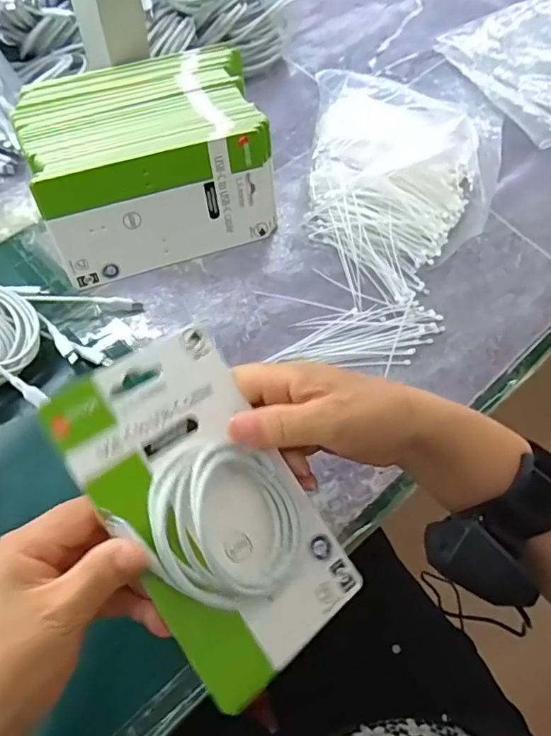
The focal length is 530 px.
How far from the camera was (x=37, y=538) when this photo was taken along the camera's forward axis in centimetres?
25.8

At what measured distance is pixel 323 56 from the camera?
0.604 meters

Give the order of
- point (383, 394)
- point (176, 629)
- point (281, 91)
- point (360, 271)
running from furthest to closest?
point (281, 91) → point (360, 271) → point (383, 394) → point (176, 629)

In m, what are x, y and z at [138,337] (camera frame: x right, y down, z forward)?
(-0.115, -0.026, 0.446)

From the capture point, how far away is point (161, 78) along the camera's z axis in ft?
1.460

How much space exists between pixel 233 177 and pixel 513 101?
0.340m

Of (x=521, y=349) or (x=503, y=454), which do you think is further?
(x=521, y=349)

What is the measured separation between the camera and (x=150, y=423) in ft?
0.932

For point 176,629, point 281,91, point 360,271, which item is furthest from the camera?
point 281,91

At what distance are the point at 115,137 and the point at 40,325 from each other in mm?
162

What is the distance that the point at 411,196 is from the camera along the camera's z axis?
49.5 centimetres

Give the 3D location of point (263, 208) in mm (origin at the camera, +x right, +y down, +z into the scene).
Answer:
(-11, -143, 479)

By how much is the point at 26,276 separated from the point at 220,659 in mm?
367

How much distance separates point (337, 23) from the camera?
639 millimetres

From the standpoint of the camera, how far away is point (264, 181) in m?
0.462

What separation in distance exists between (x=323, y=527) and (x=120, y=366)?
14.8 cm

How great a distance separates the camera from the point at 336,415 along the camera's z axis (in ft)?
0.921

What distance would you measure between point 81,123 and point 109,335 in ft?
0.557

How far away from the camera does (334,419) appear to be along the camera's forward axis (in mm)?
281

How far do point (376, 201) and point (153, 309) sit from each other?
8.89 inches

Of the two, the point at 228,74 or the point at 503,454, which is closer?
the point at 503,454

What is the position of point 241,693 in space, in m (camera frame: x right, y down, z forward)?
(-0.017, 0.161, 0.264)

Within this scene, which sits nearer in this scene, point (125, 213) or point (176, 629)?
point (176, 629)
